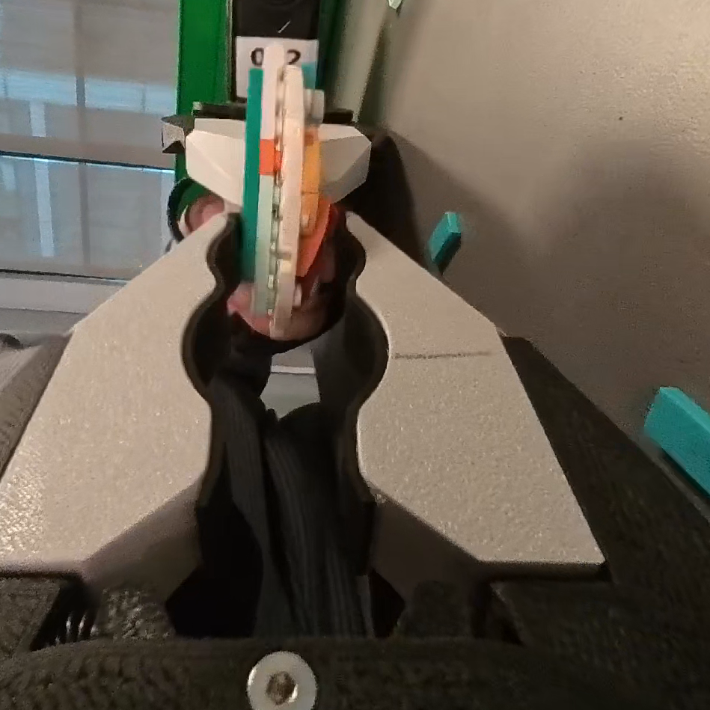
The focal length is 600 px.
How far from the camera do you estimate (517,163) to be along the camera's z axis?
143 millimetres

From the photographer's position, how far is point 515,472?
7.9 cm

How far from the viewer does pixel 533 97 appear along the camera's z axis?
137 millimetres

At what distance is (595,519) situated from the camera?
0.245ft

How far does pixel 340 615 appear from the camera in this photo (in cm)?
26.0

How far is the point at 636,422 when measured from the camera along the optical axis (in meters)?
0.107

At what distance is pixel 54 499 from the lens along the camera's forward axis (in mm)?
70

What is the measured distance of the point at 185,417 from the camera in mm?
81
